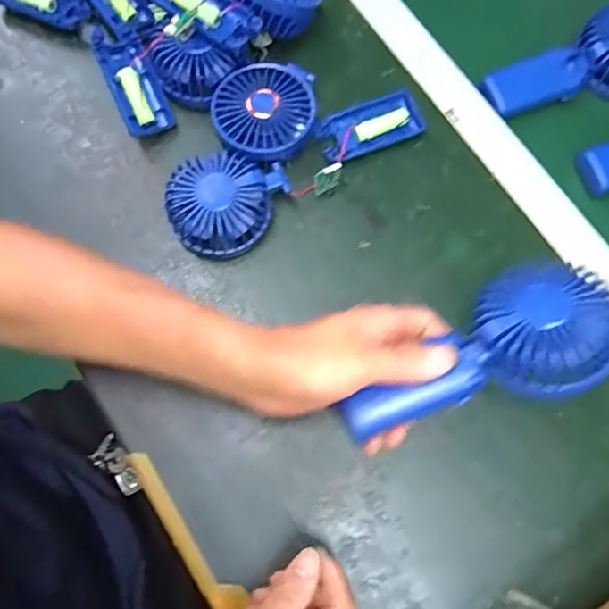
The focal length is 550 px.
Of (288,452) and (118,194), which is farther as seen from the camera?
(118,194)

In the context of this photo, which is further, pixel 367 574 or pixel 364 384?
pixel 367 574

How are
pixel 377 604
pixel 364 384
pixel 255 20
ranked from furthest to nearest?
pixel 255 20 > pixel 377 604 > pixel 364 384

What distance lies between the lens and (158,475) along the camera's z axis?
434mm

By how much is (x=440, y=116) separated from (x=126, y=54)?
0.293 metres

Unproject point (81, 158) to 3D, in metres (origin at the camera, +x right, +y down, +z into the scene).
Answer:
(-0.201, -0.132, 0.499)

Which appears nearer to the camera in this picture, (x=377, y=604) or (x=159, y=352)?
(x=159, y=352)

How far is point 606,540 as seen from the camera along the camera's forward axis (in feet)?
1.368

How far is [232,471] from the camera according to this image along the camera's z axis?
43.8 centimetres

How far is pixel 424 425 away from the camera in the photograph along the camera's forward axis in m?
0.436

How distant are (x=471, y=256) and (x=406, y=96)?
15.9 cm

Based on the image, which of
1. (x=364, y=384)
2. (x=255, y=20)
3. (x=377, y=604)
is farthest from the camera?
(x=255, y=20)

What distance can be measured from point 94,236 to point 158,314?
173 mm

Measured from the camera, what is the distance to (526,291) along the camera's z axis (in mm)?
351

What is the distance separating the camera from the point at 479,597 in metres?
0.408

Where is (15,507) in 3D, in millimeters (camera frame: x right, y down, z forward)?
(-248, 174, 474)

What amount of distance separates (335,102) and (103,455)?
1.366 feet

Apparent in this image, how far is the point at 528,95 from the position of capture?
0.522 metres

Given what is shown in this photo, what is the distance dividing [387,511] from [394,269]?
0.198 metres

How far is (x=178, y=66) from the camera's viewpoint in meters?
0.483

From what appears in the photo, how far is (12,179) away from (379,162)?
335mm

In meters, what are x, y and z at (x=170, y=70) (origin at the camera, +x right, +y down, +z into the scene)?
(-0.118, -0.205, 0.486)

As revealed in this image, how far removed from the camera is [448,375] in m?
0.344
